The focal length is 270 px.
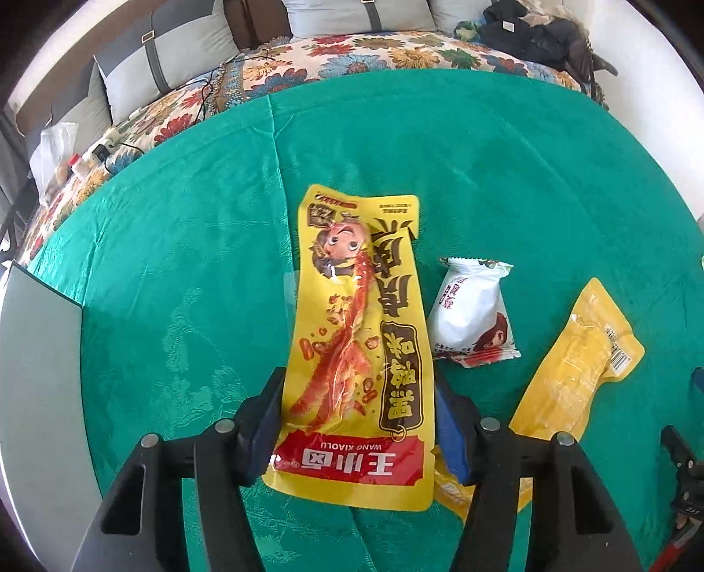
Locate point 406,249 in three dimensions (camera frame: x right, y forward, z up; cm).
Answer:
(2.7, 13.5, 2.7)

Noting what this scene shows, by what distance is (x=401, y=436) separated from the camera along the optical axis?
0.095 metres

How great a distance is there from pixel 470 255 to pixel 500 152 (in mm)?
124

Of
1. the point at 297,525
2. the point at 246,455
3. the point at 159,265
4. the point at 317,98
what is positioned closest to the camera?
the point at 246,455

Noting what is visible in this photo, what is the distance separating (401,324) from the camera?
11.4 centimetres

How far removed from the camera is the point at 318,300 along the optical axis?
12.0cm

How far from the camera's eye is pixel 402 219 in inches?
6.23

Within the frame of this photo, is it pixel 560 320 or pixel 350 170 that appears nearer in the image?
pixel 560 320

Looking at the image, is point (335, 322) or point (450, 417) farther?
point (335, 322)

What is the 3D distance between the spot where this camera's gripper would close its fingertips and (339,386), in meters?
0.028

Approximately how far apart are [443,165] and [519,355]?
0.148m

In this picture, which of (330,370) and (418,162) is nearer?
(330,370)

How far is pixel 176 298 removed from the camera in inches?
6.18

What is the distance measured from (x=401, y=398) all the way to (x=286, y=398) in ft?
0.152

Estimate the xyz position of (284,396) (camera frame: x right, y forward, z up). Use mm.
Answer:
(-29, 103, -38)

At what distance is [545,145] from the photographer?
0.630 ft

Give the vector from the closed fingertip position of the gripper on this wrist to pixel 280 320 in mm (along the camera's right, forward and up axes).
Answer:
(-41, 15, 25)

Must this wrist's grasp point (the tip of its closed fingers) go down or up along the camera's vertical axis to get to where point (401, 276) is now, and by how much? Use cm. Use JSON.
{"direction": "up", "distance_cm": 4.7}

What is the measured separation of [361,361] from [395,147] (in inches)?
6.83

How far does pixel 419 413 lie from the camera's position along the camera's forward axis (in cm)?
9.7

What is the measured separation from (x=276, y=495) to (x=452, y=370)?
0.114 meters

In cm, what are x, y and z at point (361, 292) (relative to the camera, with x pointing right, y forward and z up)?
(0.3, 11.7, 0.4)

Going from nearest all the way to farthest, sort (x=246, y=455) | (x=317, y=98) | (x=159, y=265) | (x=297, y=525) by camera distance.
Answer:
1. (x=246, y=455)
2. (x=297, y=525)
3. (x=159, y=265)
4. (x=317, y=98)

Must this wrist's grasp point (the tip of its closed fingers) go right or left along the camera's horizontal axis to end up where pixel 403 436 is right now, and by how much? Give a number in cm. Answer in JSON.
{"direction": "right", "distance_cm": 1.9}

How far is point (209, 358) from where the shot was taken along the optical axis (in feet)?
0.461

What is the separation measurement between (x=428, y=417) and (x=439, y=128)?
23.4 centimetres

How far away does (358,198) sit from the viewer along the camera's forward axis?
166mm
